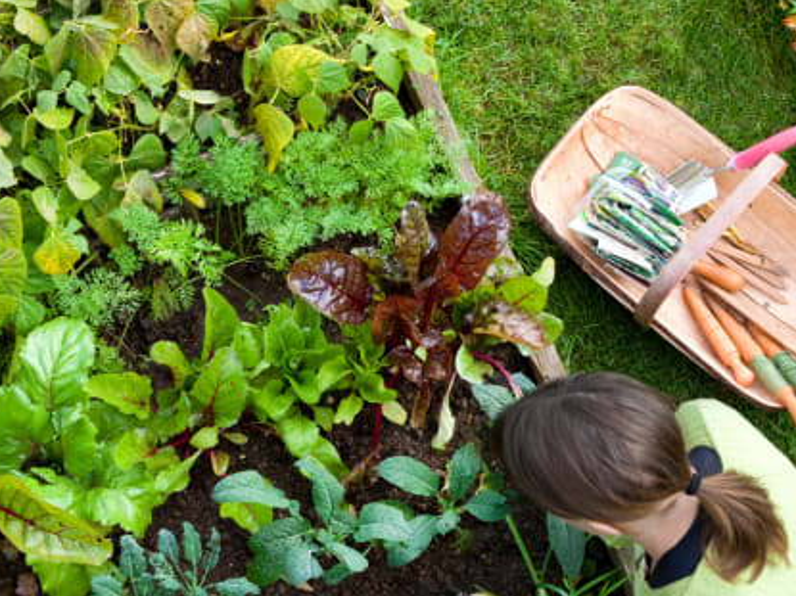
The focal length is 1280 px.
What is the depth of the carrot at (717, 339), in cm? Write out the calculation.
Edge pixels: (682, 284), (746, 385)
True size ≈ 30.2 cm
Size in pixels = √((746 - 682)² + (385 - 284)²) = 120 px
Depth = focal length × true size / size in pixels = 1280 × 30.2 / 120 = 322.1 cm
